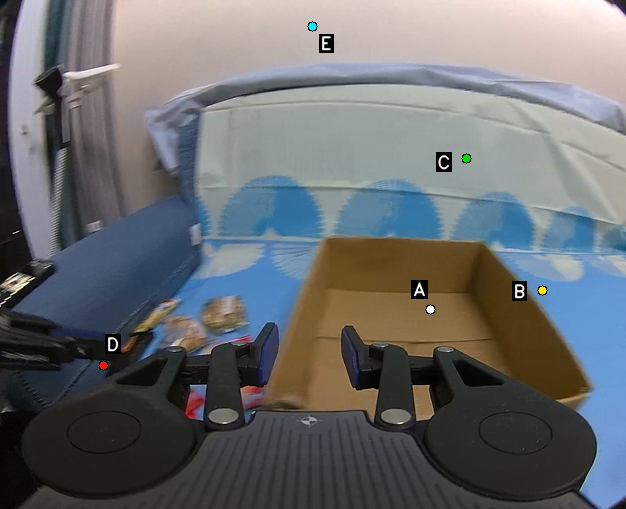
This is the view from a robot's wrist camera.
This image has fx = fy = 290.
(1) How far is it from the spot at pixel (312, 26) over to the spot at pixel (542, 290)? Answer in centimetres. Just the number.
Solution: 93.4
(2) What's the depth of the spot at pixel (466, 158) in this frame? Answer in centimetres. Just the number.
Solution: 63.2
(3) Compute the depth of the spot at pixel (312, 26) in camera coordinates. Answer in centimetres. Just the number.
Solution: 66.4
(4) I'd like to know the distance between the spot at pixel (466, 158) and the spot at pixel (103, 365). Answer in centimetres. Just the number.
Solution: 88.6
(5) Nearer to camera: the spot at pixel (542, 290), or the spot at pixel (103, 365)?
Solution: spot at pixel (103, 365)
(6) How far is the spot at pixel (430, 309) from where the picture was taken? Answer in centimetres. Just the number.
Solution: 45.1
